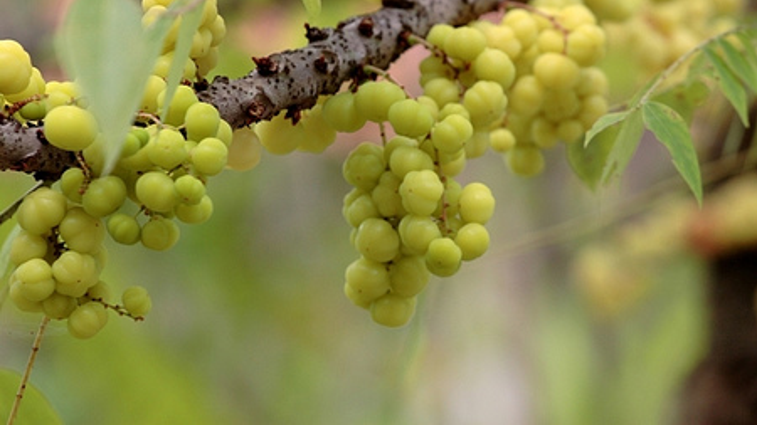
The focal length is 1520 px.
Q1. Let me know the length of the fruit cluster located at column 407, row 197. A rough figure will do.
A1. 106 millimeters

Q2. Please report the distance between the lens and the yellow-green fruit located at column 69, row 128. A rough figure will do.
A2. 584 millimeters

Q3. Can the hand, opened 33 millimeters, get around the fruit cluster located at column 407, row 197?
A3. no

Q4. How broad is the yellow-green fruit located at column 69, row 128? A rough figure will do.
A4. 20 millimeters

